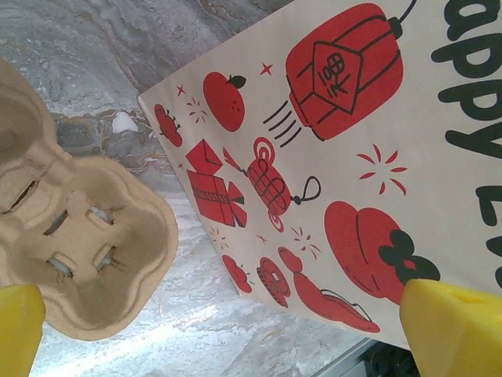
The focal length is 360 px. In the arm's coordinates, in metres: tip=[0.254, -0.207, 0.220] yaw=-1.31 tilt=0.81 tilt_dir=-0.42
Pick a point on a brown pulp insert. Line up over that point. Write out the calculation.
Brown pulp insert: pixel (71, 226)
Going straight down, the gripper lands at: (68, 252)
Gap right in the picture ≈ 0.001 m
Gap up in the picture ≈ 0.017 m
Picture right, in the arm's axes = (cos(yaw), sin(yaw)) = (cos(-1.31), sin(-1.31)) = (0.258, -0.966)
Picture up, in the arm's axes = (-sin(yaw), cos(yaw)) = (0.966, 0.258)
Move = gap right × picture right + gap up × picture up = 0.001 × (0.258, -0.966) + 0.017 × (0.966, 0.258) = (0.017, 0.003) m
Target = tip + move = (0.254, -0.207) + (0.017, 0.003) = (0.271, -0.204) m
Distance to move = √(0.017² + 0.003²) = 0.017 m
Lined up before moving (within 0.02 m)? 0.017 < 0.02, so yes
